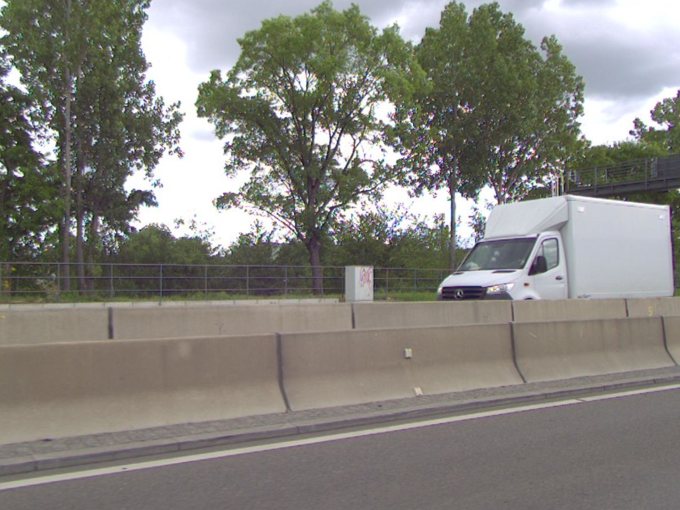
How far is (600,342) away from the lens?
32.4 feet

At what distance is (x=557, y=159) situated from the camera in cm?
4559

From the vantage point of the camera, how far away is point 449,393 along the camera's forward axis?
287 inches

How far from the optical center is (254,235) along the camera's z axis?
128 ft

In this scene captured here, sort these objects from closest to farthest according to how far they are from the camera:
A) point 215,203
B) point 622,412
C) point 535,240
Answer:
point 622,412 → point 535,240 → point 215,203

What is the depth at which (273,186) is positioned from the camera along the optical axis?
41615 millimetres

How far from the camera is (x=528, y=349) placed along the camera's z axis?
29.1 feet

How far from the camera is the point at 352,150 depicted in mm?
40138

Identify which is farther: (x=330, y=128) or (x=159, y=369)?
(x=330, y=128)

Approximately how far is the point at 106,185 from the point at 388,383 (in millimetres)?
21119

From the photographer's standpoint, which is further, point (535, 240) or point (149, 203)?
point (149, 203)

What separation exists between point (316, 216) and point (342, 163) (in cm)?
343

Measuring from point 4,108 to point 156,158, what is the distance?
26.7 feet

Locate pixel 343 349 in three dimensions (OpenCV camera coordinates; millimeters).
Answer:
(17, 960, 6973)

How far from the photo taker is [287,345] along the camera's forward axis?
657 centimetres

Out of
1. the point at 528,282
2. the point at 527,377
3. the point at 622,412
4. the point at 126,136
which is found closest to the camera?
the point at 622,412

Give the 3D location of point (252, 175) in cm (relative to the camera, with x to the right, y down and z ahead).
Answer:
(-557, -483, 4075)

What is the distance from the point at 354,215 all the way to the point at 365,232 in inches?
109

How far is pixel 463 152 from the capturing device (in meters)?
40.4

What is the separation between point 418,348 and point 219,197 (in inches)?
1257

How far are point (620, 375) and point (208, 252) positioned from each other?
1133 inches

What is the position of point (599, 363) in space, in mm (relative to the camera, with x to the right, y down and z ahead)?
(3537, 1455, 9549)

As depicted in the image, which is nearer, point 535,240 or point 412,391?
point 412,391
